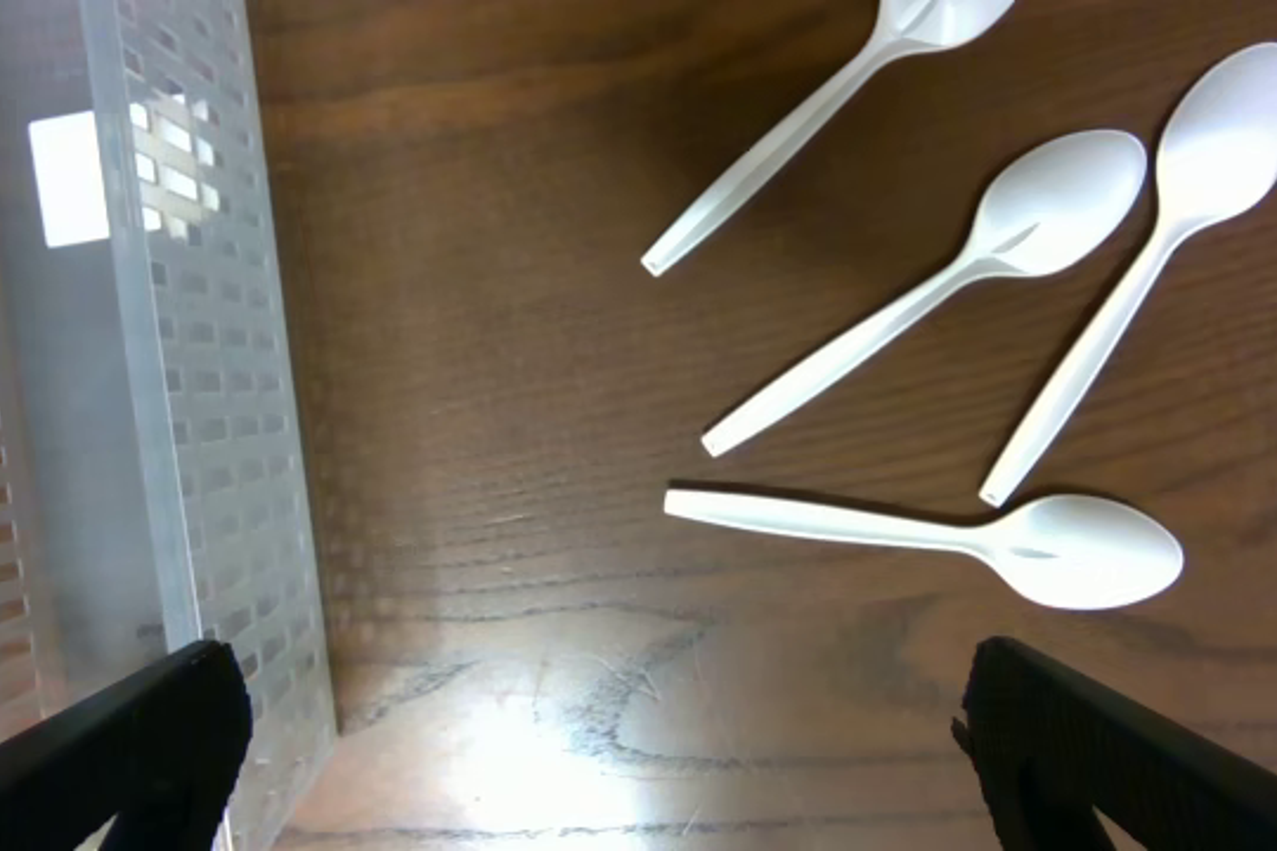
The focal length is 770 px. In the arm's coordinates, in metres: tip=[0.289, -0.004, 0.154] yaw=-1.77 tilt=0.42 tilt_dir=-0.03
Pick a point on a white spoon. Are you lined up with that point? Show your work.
White spoon: pixel (911, 34)
Spot straight below the gripper: (629, 519)
Gap right in the picture ≈ 0.088 m
Gap up in the picture ≈ 0.159 m
Picture right, in the arm's axes = (cos(yaw), sin(yaw)) = (cos(-1.77), sin(-1.77)) = (-0.198, -0.980)
Picture up, in the arm's axes = (-sin(yaw), cos(yaw)) = (0.980, -0.198)
Move = gap right × picture right + gap up × picture up = 0.088 × (-0.198, -0.980) + 0.159 × (0.980, -0.198) = (0.138, -0.118) m
New position = tip + move = (0.289, -0.004) + (0.138, -0.118) = (0.427, -0.122) m
Length of the move = √(0.138² + (-0.118)²) = 0.182 m
Lined up (within 0.02 m)? 0.182 ≥ 0.02, so no
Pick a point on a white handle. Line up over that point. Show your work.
White handle: pixel (1088, 353)
Spot straight below the gripper: (629, 519)
Gap right in the picture ≈ 0.147 m
Gap up in the picture ≈ 0.057 m
Picture right, in the arm's axes = (cos(yaw), sin(yaw)) = (cos(-1.77), sin(-1.77)) = (-0.198, -0.980)
Picture up, in the arm's axes = (-sin(yaw), cos(yaw)) = (0.980, -0.198)
Move = gap right × picture right + gap up × picture up = 0.147 × (-0.198, -0.980) + 0.057 × (0.980, -0.198) = (0.027, -0.155) m
New position = tip + move = (0.289, -0.004) + (0.027, -0.155) = (0.316, -0.159) m
Length of the move = √(0.027² + (-0.155)²) = 0.157 m
Already lined up (within 0.02 m)? 0.157 ≥ 0.02, so no
